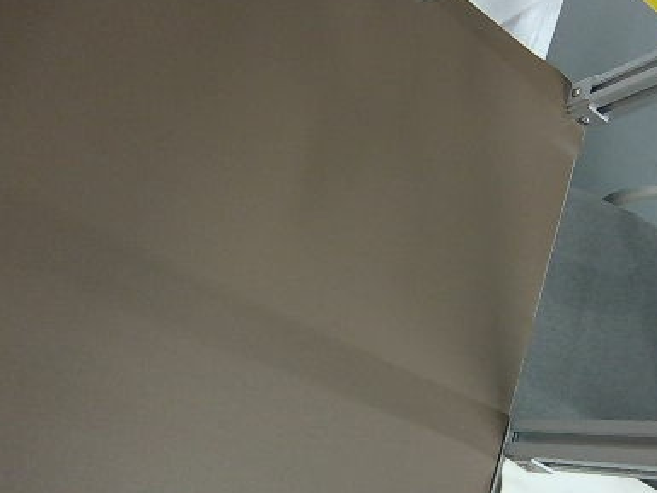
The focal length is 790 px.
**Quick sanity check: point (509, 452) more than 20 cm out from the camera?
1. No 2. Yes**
2. Yes

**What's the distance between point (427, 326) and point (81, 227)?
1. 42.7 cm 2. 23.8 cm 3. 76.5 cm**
2. 23.8 cm

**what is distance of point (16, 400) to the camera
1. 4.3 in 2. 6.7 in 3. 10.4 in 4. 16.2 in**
4. 16.2 in

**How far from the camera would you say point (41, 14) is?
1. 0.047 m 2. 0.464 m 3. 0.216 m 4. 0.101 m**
2. 0.464 m

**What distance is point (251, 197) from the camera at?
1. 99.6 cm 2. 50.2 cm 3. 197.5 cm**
2. 50.2 cm

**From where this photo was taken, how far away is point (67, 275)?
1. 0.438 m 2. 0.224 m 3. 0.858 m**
1. 0.438 m

